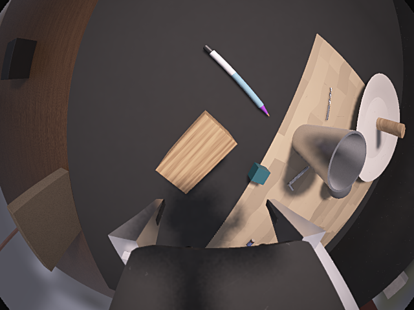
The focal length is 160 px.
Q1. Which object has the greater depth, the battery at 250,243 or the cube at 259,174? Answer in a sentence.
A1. Checking the battery at 250,243 against the cube at 259,174, the farther from the camera turns out to be the battery.

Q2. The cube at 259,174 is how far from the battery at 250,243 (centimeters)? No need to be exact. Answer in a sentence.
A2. The direct distance between the battery at 250,243 and the cube at 259,174 works out to 18cm.

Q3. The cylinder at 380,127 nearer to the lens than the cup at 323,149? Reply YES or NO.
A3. NO

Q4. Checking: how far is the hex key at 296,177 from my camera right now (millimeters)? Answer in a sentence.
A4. The camera is separated from the hex key at 296,177 by 243mm.

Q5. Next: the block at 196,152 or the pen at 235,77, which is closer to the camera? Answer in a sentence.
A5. Comparing the block at 196,152 and the pen at 235,77, the smaller distance from the camera belongs to the block.

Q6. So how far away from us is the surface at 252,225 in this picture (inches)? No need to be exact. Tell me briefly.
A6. The camera is separated from the surface at 252,225 by 11in.

